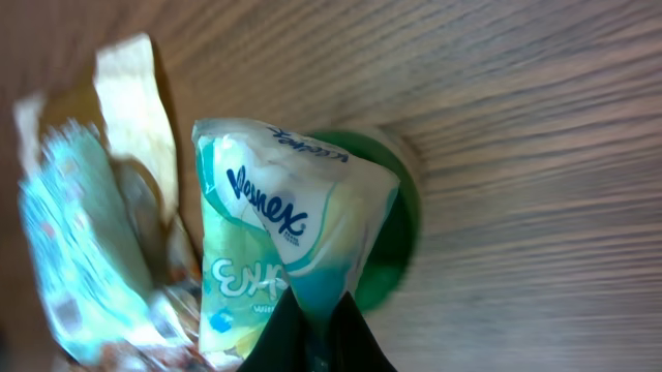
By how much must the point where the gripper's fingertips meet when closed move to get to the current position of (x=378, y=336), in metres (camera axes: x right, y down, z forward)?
(0.031, 0.060, 0.113)

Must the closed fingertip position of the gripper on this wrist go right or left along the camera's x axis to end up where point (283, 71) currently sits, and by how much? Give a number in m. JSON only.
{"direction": "left", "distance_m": 0.025}

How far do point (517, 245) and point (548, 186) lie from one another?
3.4cm

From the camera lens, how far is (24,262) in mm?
304

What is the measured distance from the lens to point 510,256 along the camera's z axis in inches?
6.92

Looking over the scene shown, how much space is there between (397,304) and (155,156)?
0.179 meters

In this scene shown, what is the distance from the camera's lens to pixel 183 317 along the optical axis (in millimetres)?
212

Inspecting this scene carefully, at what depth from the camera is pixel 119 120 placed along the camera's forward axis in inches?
8.57

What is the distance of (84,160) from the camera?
0.206 m

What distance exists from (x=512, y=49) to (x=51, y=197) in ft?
0.907

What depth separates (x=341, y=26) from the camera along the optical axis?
18.1 centimetres

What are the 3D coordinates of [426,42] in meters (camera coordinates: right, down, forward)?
(0.050, -0.072, 0.170)

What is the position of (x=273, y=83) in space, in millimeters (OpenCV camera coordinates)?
(-32, -60, 199)

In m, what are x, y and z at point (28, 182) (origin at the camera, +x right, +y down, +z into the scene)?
(-0.201, -0.001, 0.222)

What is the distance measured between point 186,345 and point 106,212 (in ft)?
0.330

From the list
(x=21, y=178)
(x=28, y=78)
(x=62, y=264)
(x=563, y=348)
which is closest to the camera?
(x=563, y=348)

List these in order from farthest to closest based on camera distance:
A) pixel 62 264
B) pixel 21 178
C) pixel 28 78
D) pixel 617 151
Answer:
pixel 21 178 → pixel 28 78 → pixel 62 264 → pixel 617 151

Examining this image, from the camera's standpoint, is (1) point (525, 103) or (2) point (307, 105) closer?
(1) point (525, 103)

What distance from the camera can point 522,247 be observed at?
0.568ft

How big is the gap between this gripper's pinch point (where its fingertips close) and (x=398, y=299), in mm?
118

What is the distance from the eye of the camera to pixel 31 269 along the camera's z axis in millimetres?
302

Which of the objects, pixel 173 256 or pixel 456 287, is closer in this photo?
pixel 456 287

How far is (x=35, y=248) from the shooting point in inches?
8.36

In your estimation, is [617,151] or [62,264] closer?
[617,151]

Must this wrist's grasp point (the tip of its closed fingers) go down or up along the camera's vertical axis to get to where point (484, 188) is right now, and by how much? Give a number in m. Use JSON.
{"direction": "up", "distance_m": 0.033}

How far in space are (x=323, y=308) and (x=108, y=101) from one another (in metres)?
0.217

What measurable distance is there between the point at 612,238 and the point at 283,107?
7.21 inches
